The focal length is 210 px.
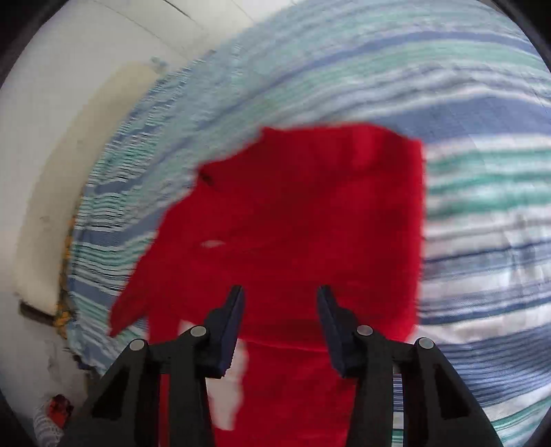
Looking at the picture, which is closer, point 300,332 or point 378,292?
point 378,292

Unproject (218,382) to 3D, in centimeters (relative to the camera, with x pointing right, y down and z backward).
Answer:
(-6.6, 15.7, -17.9)

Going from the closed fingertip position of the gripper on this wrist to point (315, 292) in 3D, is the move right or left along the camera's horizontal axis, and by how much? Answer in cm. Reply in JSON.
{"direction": "right", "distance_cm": 2.7}

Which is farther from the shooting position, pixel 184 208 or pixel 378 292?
pixel 184 208

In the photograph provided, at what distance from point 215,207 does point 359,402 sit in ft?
0.868

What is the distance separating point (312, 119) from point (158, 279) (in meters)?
0.334

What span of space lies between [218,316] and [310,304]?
3.55 inches

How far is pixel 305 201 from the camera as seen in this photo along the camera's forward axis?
0.192 meters

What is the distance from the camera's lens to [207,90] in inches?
21.91

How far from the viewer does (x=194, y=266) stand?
257mm

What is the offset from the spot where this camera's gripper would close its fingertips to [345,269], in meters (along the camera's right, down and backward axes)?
(0.047, -0.012, -0.020)

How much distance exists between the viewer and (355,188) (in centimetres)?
16.4

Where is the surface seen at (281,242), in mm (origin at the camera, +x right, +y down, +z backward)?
(2, 6, -192)

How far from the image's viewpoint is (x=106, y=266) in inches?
20.27

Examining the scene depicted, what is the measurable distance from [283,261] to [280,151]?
0.428 ft

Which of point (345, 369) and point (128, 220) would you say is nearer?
point (345, 369)

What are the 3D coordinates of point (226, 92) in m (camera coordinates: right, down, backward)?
(-0.139, -0.375, -0.445)

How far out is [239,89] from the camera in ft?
1.318

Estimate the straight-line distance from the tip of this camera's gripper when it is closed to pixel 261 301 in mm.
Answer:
61

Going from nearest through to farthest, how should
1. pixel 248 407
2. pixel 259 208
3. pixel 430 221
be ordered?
pixel 430 221 → pixel 248 407 → pixel 259 208

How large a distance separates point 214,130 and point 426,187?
0.394 meters

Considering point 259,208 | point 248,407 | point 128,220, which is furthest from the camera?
point 128,220

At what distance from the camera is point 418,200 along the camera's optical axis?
5.14 inches

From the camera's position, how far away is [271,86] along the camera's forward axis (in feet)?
1.039

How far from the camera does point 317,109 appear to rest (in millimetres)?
226

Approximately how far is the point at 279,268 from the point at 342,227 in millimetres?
65

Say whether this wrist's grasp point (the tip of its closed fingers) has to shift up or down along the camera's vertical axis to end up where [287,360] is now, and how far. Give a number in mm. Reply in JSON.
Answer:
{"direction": "down", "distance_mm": 64}
